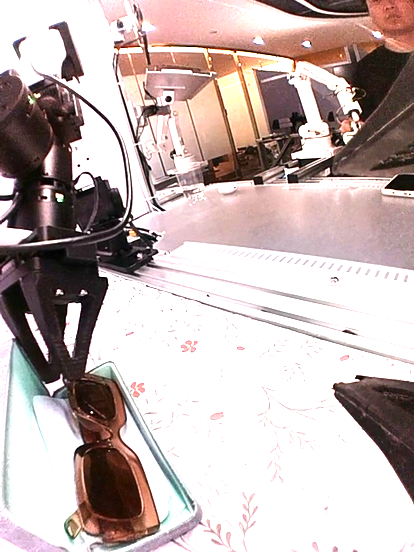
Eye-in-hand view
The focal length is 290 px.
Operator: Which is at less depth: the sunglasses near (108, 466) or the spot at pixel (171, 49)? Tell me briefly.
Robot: It's the sunglasses near (108, 466).
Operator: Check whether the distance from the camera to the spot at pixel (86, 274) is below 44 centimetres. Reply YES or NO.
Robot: YES.
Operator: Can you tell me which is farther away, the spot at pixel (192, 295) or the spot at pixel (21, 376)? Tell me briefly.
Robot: The spot at pixel (192, 295) lies farther out.
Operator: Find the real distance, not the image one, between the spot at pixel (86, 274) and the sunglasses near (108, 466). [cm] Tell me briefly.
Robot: It comes to 13.0 centimetres.
